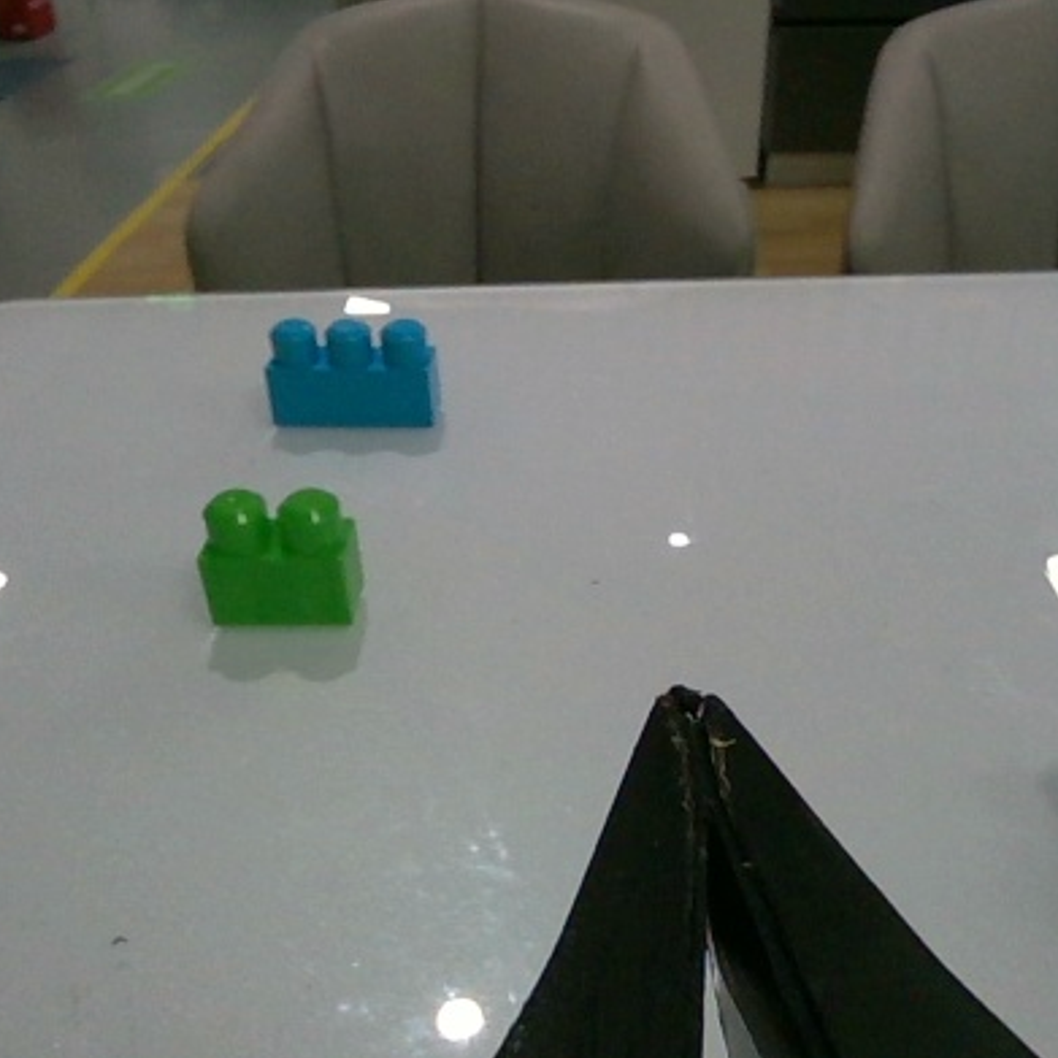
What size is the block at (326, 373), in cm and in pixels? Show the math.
True size ≈ 9.9 cm
Opposite edges: (266, 373), (437, 373)
Size in pixels = 437 - 266 = 171 px
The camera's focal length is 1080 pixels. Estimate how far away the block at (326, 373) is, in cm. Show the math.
Distance = focal length × true size / size in pixels = 1080 × 9.9 / 171 = 62.5 cm
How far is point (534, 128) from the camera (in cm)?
93.7
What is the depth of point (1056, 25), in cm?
96.1
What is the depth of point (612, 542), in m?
0.545
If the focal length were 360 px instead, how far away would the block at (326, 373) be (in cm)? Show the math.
Distance = focal length × true size / size in pixels = 360 × 9.9 / 171 = 20.8 cm
